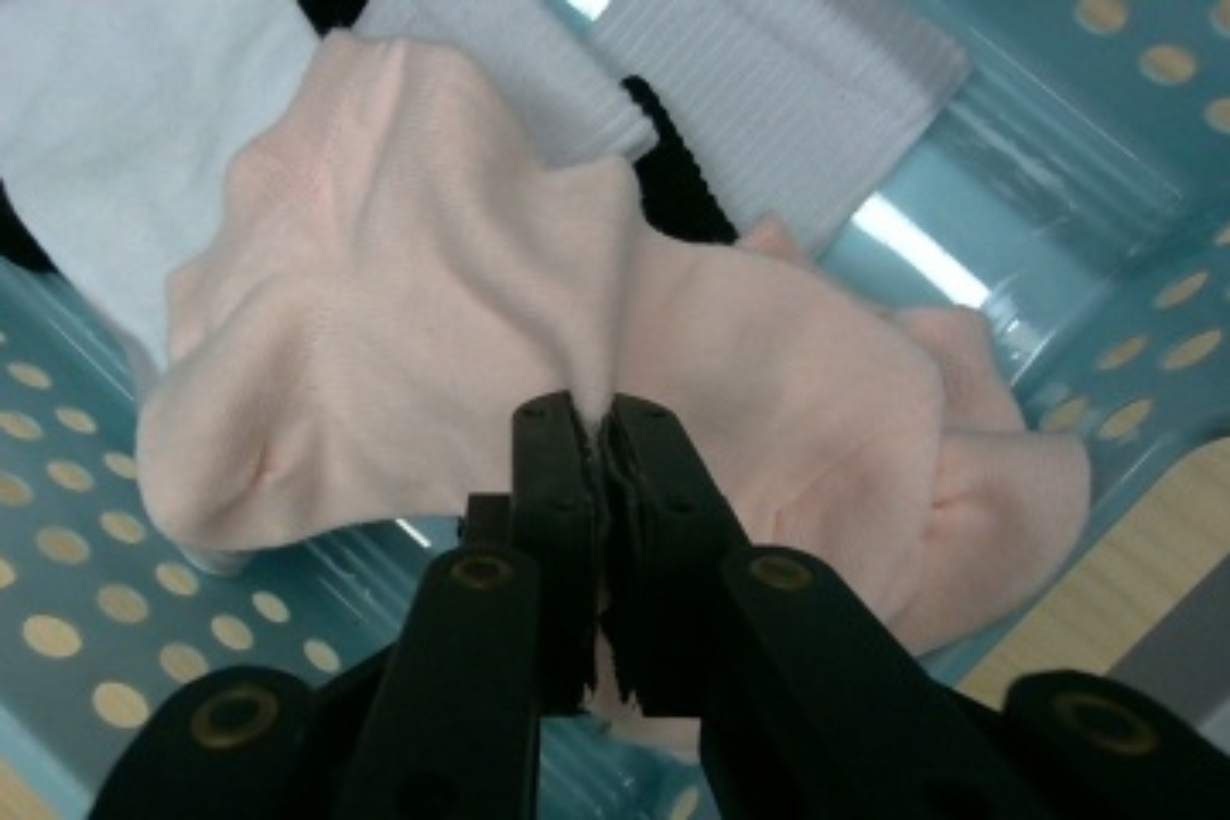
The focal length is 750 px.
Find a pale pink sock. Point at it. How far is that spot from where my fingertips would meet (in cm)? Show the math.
Where the fingertips would meet: at (580, 452), depth: about 11.2 cm
Pale pink sock: at (398, 309), depth: about 11.3 cm
Forward = object depth - fingertip depth = 11.3 - 11.2 = 0.1 cm
Right of the fingertips: about -2.8 cm
Down from the fingertips: about -2.2 cm
Total distance = sqrt(forward^2 + right^2 + down^2) = sqrt(0.1^2 + (-2.8)^2 + (-2.2)^2) = 3.6 cm
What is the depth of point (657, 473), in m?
0.084
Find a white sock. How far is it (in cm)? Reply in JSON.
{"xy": [73, 104], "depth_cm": 17.0}
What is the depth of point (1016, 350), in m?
0.156
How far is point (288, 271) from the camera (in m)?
0.132
